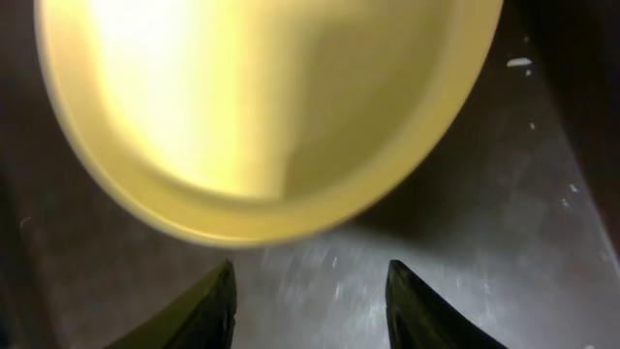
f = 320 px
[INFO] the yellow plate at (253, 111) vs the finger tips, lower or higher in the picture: higher
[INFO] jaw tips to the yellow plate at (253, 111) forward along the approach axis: 6.1cm
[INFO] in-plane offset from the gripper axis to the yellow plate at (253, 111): left by 2.3cm, up by 4.0cm
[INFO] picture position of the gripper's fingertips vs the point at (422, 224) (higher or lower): lower
